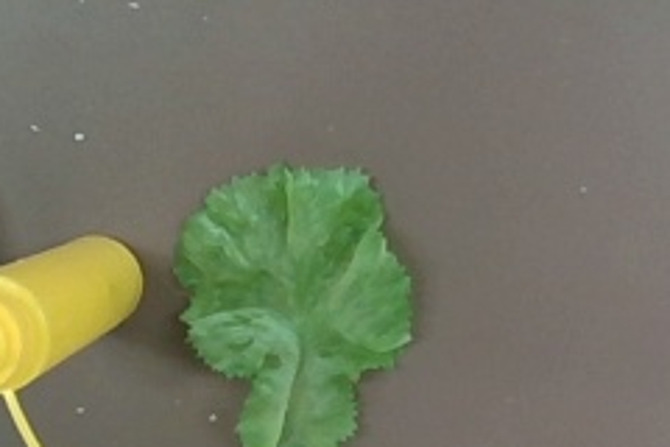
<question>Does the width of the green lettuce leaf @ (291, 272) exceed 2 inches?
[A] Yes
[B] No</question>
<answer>A</answer>
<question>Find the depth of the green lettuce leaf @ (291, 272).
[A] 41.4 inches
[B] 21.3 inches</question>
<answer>B</answer>
